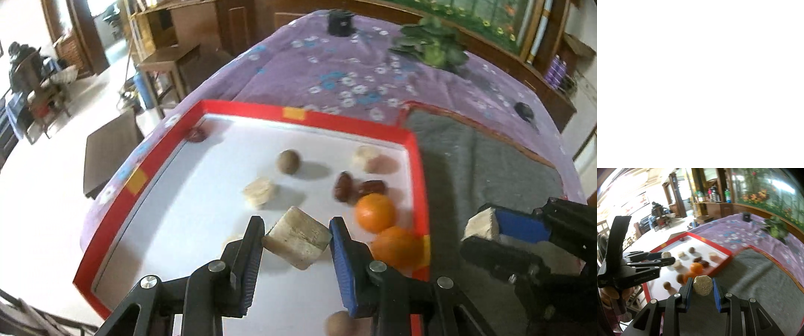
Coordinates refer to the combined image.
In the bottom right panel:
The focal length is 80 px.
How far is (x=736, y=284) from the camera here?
0.569 ft

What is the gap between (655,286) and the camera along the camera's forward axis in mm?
196

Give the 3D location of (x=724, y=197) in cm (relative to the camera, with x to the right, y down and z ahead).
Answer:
(43.6, -119.9, 114.8)

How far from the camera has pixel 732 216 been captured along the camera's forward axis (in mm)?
494

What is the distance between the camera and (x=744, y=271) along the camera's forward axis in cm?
19.4

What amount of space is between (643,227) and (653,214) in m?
1.491

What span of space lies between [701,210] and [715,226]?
182.8cm

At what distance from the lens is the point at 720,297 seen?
0.237 feet

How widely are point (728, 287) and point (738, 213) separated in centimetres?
144.8

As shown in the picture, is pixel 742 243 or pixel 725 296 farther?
pixel 742 243

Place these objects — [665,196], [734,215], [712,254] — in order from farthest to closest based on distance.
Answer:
[665,196] → [734,215] → [712,254]

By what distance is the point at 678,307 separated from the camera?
0.063 metres

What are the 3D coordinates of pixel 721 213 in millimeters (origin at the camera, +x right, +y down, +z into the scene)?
(390, -887, 1307)

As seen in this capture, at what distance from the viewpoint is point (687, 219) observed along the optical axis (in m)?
2.941

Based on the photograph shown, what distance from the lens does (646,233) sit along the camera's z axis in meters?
3.080

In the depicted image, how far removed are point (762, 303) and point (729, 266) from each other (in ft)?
0.454

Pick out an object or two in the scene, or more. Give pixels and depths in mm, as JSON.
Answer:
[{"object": "grey mat", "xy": [758, 278], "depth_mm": 170}]

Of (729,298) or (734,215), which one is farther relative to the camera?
(734,215)
